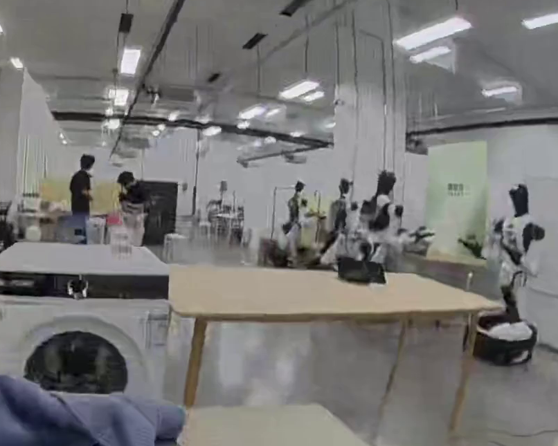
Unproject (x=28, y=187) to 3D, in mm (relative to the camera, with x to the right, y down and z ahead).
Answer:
(-4082, -696, 5586)

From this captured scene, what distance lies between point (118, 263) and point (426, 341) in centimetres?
331.8

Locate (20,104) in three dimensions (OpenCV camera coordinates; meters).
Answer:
(-3.712, -1.956, 4.880)

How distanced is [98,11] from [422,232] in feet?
23.388

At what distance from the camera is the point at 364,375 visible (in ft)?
8.728

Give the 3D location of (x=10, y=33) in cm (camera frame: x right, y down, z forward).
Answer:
(-498.8, -412.7, 610.9)

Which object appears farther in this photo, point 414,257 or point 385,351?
point 414,257

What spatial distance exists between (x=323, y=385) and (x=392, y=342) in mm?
1305

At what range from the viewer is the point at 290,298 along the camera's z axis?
4.961 ft

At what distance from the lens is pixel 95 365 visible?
3.759 ft

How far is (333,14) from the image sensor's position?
5.753 m

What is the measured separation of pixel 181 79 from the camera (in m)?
7.930

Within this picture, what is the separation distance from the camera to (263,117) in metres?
8.435

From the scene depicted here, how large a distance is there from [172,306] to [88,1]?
7.676m

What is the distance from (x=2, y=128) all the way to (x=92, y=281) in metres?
5.324

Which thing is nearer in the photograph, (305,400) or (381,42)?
(305,400)

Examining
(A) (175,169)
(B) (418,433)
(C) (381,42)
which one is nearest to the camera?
(B) (418,433)

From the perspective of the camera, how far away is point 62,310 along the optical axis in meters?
1.012

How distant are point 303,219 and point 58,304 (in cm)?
580.0

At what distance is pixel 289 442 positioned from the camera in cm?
78.9

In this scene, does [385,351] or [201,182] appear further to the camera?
[201,182]

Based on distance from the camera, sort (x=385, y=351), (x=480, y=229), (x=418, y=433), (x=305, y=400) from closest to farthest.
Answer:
1. (x=418, y=433)
2. (x=305, y=400)
3. (x=385, y=351)
4. (x=480, y=229)

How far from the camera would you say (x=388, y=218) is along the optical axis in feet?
13.499
